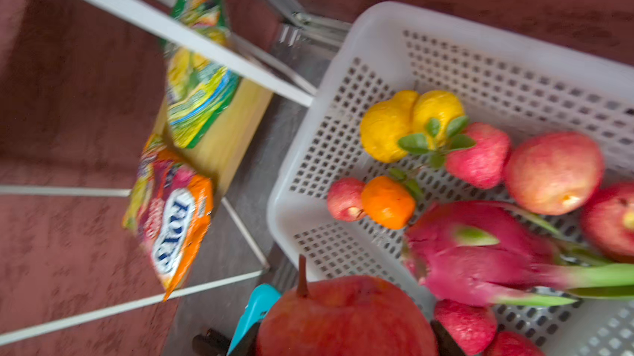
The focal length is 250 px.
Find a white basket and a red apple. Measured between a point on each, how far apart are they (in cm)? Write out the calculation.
White basket: pixel (625, 351), depth ≈ 18.1 cm
Red apple: pixel (553, 173), depth ≈ 17.9 cm
Offset across the image ≈ 13.3 cm
Depth offset = 18.1 - 17.9 = 0.2 cm
Distance = sqrt(offset across the image^2 + depth offset^2) = sqrt(13.3^2 + 0.2^2) = 13.3 cm
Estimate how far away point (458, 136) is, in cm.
23.4
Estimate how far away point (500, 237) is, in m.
0.196
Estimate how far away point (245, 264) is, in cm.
49.4
